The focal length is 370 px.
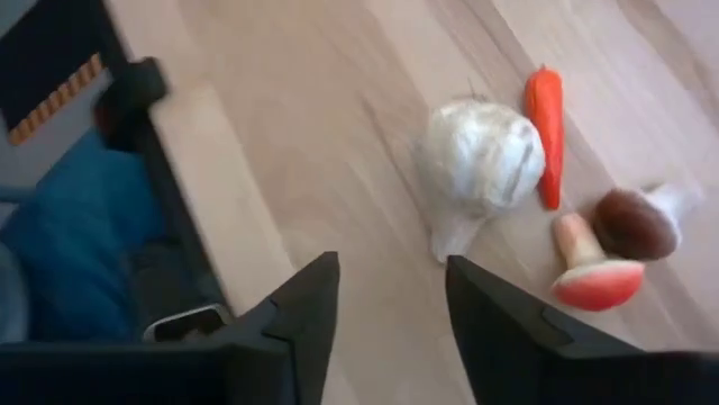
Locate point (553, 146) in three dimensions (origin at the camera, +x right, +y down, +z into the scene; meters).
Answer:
(0.073, -0.022, 0.138)

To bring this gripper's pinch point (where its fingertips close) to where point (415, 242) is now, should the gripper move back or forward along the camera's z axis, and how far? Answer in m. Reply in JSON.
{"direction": "forward", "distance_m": 0.054}

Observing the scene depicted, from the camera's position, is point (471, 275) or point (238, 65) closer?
point (471, 275)

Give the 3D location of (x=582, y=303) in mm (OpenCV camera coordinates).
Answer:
(75, 34, 124)

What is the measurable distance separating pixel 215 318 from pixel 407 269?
9.5cm

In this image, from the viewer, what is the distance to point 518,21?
154mm

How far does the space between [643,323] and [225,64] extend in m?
0.23

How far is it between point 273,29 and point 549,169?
152 millimetres

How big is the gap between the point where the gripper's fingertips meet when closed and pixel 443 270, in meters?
0.06

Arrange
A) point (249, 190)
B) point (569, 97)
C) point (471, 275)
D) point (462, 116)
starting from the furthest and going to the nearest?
point (249, 190)
point (569, 97)
point (462, 116)
point (471, 275)

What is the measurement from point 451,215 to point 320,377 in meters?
0.08

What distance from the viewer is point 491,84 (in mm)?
156

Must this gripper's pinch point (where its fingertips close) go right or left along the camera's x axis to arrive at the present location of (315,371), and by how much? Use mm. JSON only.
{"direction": "left", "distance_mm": 20}

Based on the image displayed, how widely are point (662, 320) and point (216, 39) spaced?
0.803 ft

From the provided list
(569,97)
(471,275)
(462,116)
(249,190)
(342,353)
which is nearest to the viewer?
(471,275)

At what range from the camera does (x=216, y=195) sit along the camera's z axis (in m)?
0.20

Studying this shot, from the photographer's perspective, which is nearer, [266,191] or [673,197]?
[673,197]

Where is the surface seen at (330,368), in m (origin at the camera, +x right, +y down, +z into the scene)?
(-0.015, 0.077, 0.172)

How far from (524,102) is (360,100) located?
0.07 meters

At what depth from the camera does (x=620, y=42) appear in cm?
14.2

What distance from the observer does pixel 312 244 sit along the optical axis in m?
0.18

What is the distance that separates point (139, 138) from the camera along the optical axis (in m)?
0.22

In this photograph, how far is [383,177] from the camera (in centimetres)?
16.9

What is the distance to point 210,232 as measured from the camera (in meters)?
0.20

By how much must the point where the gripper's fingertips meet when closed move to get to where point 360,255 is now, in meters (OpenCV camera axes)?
(-0.011, 0.005, 0.061)

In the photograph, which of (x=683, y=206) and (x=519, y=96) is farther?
(x=519, y=96)

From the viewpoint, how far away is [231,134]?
0.643 ft
